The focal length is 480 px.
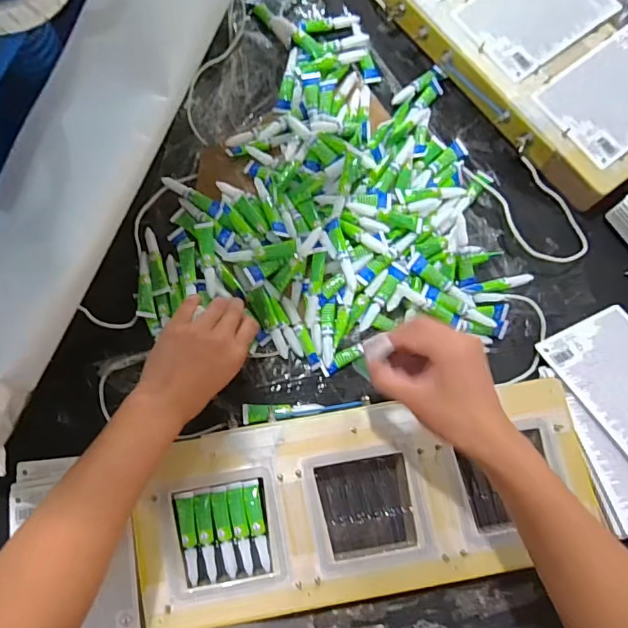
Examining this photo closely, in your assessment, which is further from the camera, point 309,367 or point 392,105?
point 392,105

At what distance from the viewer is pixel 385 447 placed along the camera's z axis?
44.8cm

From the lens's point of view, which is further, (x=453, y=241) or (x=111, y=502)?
(x=453, y=241)

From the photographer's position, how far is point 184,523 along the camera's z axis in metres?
0.405

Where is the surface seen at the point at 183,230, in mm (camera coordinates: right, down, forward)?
(-146, -85, 528)

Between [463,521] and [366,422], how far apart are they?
126 mm

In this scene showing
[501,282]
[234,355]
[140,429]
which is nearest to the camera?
[140,429]

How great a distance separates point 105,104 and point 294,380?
0.294 meters

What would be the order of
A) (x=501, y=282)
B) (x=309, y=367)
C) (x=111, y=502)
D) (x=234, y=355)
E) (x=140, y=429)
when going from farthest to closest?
1. (x=501, y=282)
2. (x=309, y=367)
3. (x=234, y=355)
4. (x=140, y=429)
5. (x=111, y=502)

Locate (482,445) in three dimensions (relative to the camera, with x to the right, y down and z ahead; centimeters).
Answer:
(12.0, 9.9, 34.8)

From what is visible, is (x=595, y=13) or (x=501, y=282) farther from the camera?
(x=595, y=13)

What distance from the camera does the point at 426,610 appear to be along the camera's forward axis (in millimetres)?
435

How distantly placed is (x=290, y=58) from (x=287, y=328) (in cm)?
33.6

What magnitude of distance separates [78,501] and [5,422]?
0.303 ft

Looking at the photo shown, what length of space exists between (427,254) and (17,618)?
0.482 meters

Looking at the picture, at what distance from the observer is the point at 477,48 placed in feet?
2.005

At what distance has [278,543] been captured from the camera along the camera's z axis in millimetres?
406

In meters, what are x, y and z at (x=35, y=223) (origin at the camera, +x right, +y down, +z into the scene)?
(-0.208, -0.065, 0.349)

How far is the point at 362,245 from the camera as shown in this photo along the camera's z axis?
1.711 ft

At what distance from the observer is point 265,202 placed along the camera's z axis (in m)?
0.525

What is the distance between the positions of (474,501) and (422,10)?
0.553m

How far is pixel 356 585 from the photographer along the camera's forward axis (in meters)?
0.405

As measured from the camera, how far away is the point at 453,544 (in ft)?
1.390
